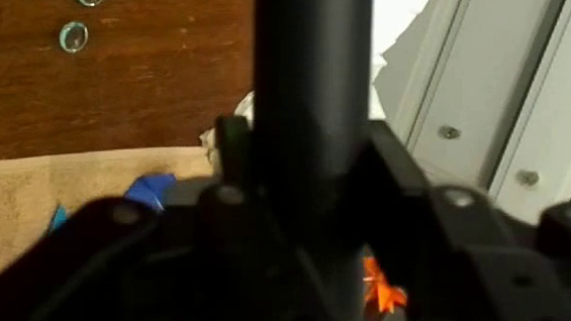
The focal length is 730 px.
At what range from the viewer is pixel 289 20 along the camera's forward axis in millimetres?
136

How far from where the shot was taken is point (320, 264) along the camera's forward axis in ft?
0.50

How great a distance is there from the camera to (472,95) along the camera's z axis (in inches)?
63.42

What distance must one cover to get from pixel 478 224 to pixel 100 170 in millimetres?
392

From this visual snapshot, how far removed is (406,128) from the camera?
1.72 metres

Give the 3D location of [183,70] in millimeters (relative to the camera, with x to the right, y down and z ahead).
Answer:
(-73, -64, 513)

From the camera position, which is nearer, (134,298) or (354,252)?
(134,298)

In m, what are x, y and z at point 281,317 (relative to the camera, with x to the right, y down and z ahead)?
(-0.001, 0.019, 0.093)

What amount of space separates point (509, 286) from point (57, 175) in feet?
1.30

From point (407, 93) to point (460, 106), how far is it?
0.14 meters

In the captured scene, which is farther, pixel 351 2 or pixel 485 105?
pixel 485 105

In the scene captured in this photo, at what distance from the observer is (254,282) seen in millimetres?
98

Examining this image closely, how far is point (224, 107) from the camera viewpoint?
1.856ft

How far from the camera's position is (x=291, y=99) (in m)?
0.14

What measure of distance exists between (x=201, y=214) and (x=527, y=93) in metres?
1.50

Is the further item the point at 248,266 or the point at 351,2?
the point at 351,2

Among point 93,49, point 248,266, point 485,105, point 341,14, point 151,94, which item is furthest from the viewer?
point 485,105

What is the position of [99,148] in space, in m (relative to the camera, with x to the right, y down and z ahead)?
(-0.126, -0.008, 0.482)

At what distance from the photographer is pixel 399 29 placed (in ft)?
1.98

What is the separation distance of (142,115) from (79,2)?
0.356ft

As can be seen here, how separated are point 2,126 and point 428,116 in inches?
53.62

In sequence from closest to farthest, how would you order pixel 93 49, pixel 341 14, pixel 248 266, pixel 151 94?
pixel 248 266 → pixel 341 14 → pixel 93 49 → pixel 151 94

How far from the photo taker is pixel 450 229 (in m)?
0.12
